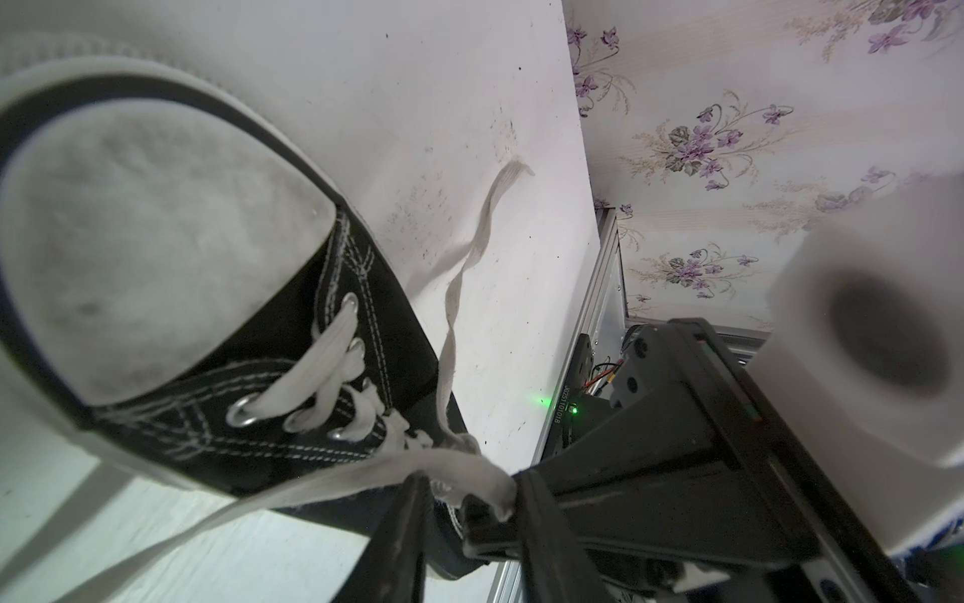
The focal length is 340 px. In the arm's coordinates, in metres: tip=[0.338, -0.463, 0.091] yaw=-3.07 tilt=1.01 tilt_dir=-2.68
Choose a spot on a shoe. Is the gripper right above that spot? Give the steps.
Shoe: pixel (212, 337)
Where the gripper would land: (476, 488)
Error right in the picture ≈ -0.045 m
Error up in the picture ≈ 0.045 m
Picture right, in the arm's axes = (cos(yaw), sin(yaw)) = (cos(-3.07), sin(-3.07)) = (-0.997, -0.072)
Picture up, in the arm's axes = (-sin(yaw), cos(yaw)) = (0.072, -0.997)
Move = error right × picture right + error up × picture up = -0.045 × (-0.997, -0.072) + 0.045 × (0.072, -0.997) = (0.048, -0.042) m
New position = tip + move = (0.338, -0.463) + (0.048, -0.042) = (0.386, -0.505) m
Distance to move = √(0.048² + (-0.042)²) = 0.064 m
Lined up (within 0.02 m)? 0.064 ≥ 0.02, so no
